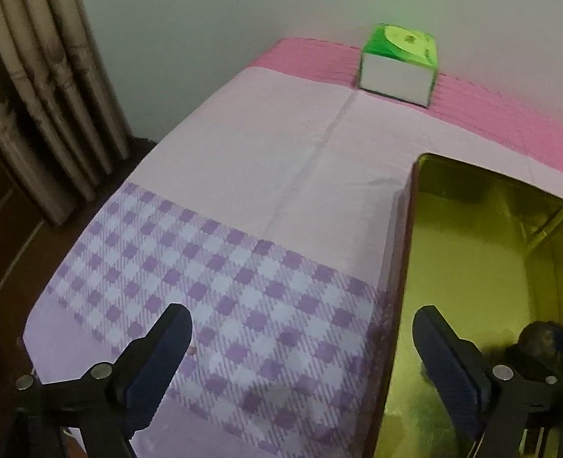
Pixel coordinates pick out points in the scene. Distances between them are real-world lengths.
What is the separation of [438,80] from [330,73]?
167mm

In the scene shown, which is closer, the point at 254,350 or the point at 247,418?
the point at 247,418

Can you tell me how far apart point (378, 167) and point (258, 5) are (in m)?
0.40

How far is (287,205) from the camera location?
0.26 meters

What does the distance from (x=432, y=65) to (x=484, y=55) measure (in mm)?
149

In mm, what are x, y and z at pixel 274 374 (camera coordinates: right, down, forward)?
(-6, 94, 183)

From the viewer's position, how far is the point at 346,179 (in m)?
0.27

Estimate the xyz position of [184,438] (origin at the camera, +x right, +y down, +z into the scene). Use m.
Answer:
(-0.066, 0.137, 0.159)

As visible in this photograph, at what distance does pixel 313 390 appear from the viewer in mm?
175

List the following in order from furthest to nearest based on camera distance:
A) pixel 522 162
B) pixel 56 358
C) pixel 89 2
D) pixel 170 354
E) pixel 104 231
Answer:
pixel 89 2, pixel 522 162, pixel 104 231, pixel 56 358, pixel 170 354

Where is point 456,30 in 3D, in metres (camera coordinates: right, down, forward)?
(0.254, -0.294, 0.324)

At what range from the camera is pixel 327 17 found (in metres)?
0.41

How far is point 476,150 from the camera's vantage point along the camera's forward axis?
29.3 centimetres

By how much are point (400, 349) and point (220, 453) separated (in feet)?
0.45

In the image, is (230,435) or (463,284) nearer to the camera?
(230,435)

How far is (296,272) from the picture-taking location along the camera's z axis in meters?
0.22

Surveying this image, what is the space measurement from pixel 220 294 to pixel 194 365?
0.183 ft

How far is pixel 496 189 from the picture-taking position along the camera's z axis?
21.9 cm

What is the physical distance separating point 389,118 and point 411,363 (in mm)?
264

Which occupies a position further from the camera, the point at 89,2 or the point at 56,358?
the point at 89,2

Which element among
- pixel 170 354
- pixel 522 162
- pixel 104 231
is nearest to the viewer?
pixel 170 354

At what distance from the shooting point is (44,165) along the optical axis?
73.1 centimetres

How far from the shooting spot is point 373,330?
194 millimetres
